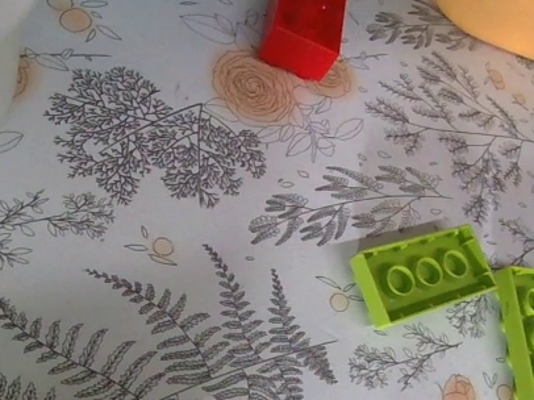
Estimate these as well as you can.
If a pointer moved straight across the picture from left to right, would it pass the red lego at (305,19) before the lime green plastic brick at (411,276)?
yes
Panning a tight window horizontally from the lime green plastic brick at (411,276) toward the red lego at (305,19): is that a pan to the right or left?
left
